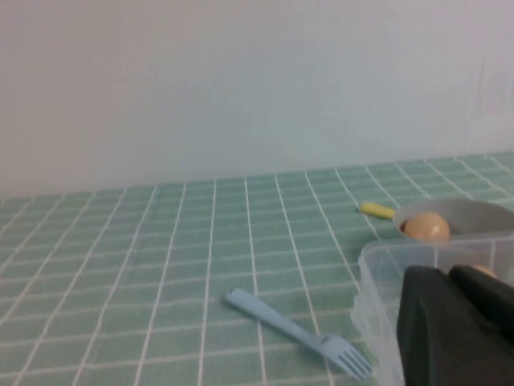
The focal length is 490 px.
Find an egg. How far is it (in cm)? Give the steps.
Pixel: (427, 225)
Edge pixels: (405, 226), (448, 226)
Span in the image = 448 - 405 = 43 px
Actual span ≈ 4.2 cm
Depth = focal length · actual span / span in the image = 490 · 4.2 / 43 = 47.9 cm
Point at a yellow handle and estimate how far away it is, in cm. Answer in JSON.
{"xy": [368, 208], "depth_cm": 62.8}
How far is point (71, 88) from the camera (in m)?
0.716
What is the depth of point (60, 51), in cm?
69.3
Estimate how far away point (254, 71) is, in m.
0.721
